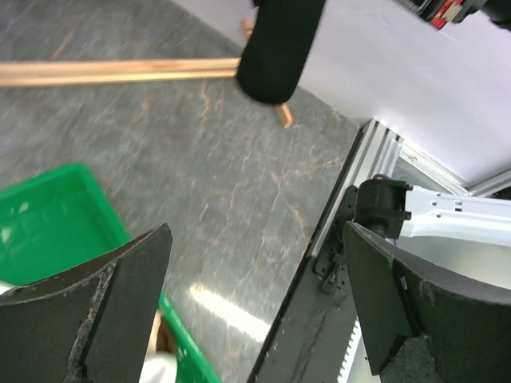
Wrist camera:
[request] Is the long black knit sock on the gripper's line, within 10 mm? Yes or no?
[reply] no
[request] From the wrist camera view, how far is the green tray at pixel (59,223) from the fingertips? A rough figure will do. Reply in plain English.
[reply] It measures 385 mm.
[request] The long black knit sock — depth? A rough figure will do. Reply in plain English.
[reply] That's 227 mm.
